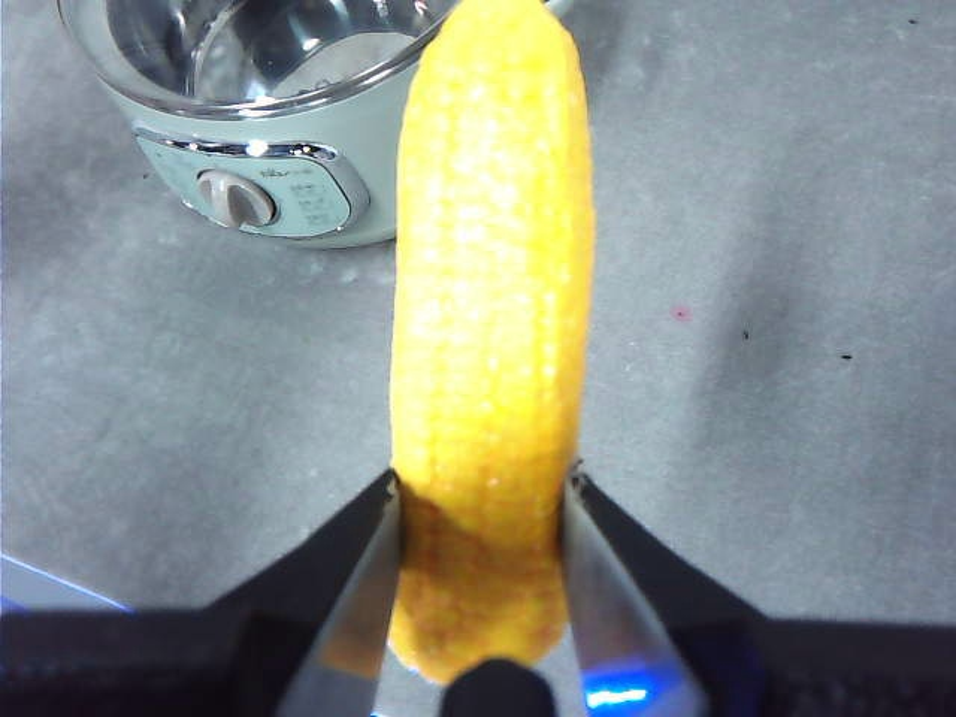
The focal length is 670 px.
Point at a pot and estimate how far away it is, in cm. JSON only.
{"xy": [256, 135], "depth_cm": 31.1}
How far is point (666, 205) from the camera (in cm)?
41.1
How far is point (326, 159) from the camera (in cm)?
32.2
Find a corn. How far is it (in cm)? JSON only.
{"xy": [492, 320], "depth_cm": 11.2}
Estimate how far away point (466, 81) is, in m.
0.109
